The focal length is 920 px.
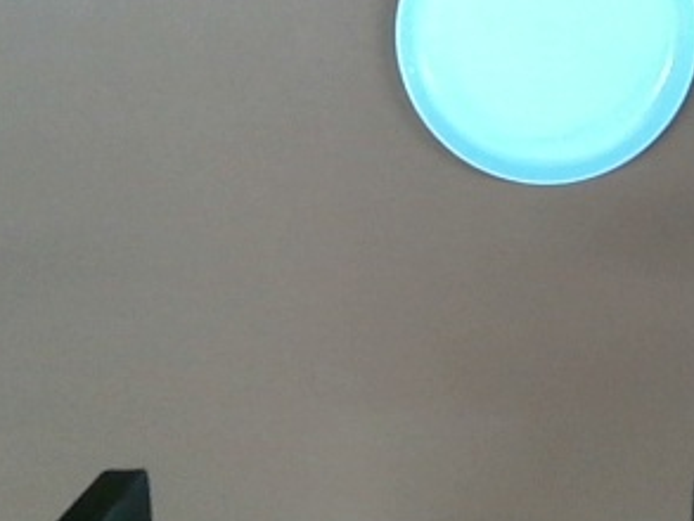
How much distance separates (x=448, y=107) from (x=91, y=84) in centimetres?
23.7

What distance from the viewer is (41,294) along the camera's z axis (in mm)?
678

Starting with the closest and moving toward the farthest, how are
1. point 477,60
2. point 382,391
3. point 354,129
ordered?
point 477,60, point 354,129, point 382,391

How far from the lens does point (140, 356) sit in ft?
2.226

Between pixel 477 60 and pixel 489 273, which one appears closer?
pixel 477 60

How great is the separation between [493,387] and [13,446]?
0.354 meters

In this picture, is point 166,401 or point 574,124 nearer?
point 574,124

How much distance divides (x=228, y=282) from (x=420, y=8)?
0.230m

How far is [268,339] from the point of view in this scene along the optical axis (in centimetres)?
65.7

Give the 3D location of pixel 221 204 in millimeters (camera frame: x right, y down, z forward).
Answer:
(-82, -38, 634)

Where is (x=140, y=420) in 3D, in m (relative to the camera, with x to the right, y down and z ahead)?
(-0.144, 0.112, 0.694)

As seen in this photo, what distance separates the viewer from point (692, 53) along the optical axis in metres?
0.533

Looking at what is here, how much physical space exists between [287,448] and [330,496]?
4.7 centimetres

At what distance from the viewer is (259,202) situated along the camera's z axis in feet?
2.061

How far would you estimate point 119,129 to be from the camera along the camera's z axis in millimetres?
631

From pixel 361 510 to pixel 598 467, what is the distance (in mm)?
173

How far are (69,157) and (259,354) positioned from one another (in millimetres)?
184

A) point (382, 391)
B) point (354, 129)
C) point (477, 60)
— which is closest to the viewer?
point (477, 60)

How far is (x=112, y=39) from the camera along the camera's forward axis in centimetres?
61.3

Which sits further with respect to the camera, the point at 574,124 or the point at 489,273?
the point at 489,273

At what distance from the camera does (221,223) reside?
63.8cm

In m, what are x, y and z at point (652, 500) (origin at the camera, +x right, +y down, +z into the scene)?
(0.216, 0.170, 0.641)

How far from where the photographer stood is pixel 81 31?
2.019 ft
